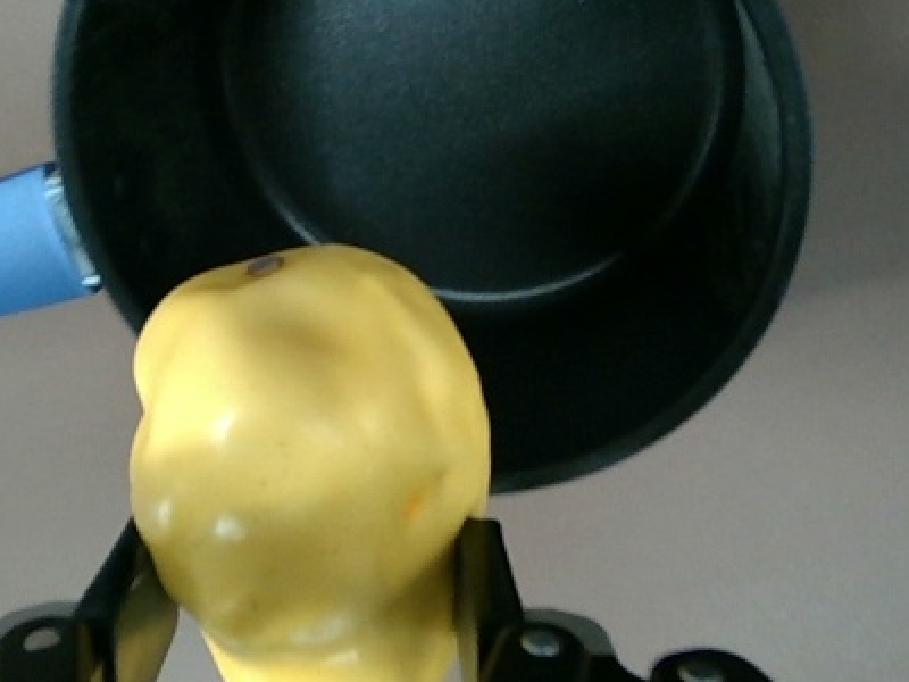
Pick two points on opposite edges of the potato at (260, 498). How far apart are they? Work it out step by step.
Actual span ~ 5.8 cm
Opposite edges: (130, 498), (487, 498)
Span in the image = 487 - 130 = 357 px
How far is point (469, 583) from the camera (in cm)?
13.3
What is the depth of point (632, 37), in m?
0.238
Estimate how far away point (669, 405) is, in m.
0.201
